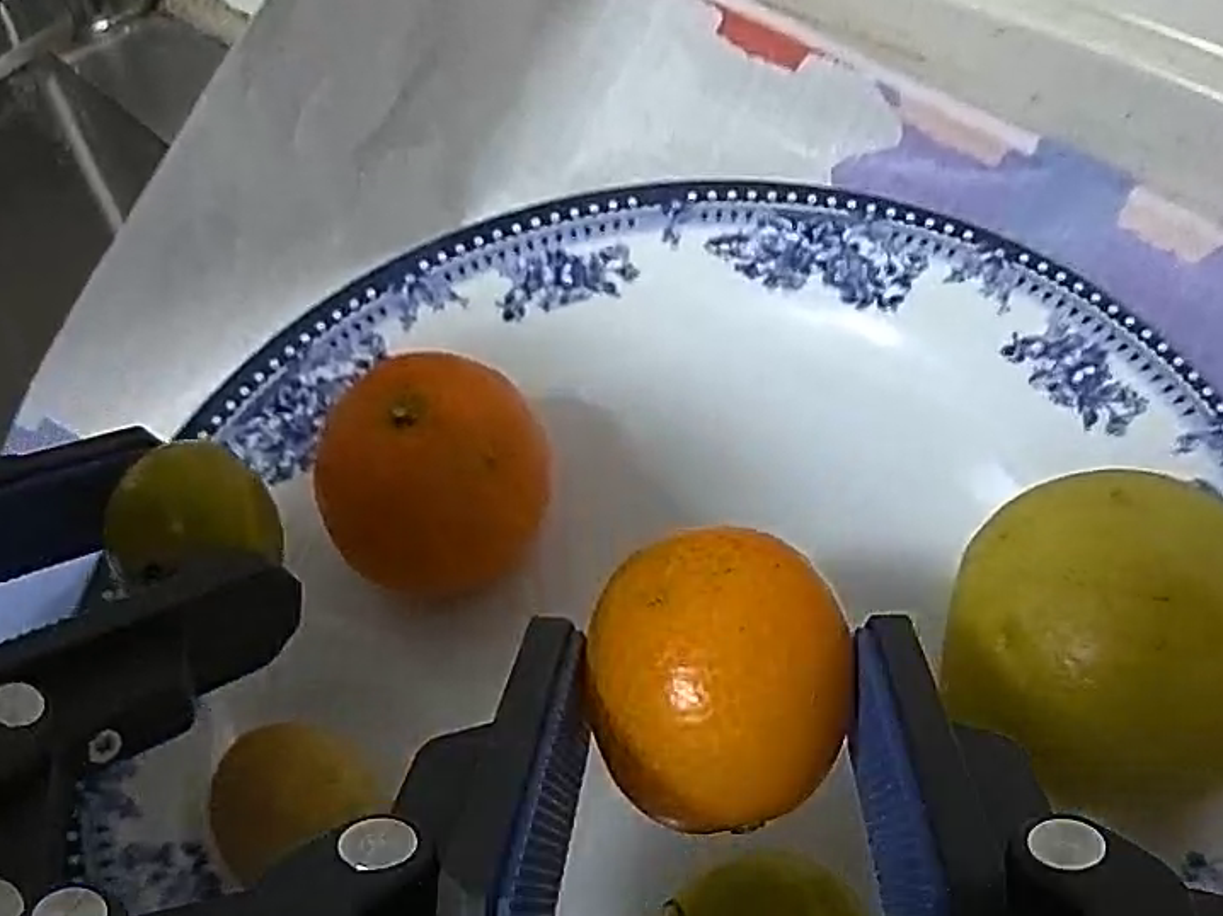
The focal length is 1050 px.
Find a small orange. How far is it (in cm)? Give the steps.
Position in the image: (716, 634)
Endpoints: (719, 528), (719, 830)
Span in the image = 830 − 528 = 302 px
True span ≈ 3.4 cm
Distance = focal length × true span / span in the image = 1050 × 3.4 / 302 = 11.8 cm
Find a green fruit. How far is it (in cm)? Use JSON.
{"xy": [1113, 610], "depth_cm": 12.0}
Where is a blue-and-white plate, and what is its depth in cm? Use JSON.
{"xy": [838, 372], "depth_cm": 20.1}
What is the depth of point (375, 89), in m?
0.230
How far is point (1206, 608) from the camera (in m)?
0.118
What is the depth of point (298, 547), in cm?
18.3
